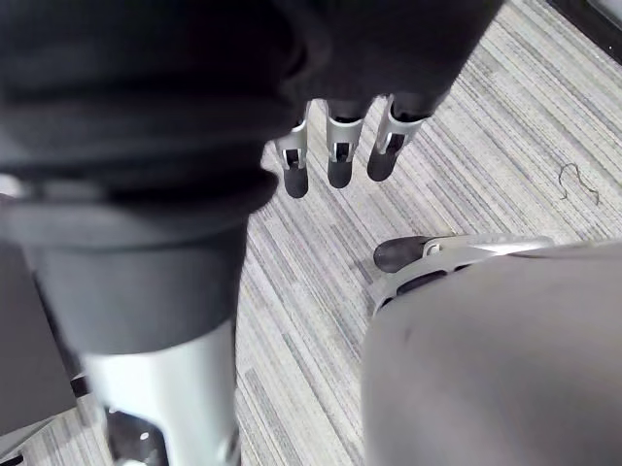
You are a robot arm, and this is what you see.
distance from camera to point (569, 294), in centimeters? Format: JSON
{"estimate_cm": 14.9}

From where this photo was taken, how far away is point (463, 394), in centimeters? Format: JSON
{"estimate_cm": 15.0}

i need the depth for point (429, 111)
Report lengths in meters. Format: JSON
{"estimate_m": 0.117}

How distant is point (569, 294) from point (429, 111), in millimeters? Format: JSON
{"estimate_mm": 121}

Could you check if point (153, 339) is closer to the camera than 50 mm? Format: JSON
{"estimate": false}

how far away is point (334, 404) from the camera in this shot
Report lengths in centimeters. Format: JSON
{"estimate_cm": 62.0}

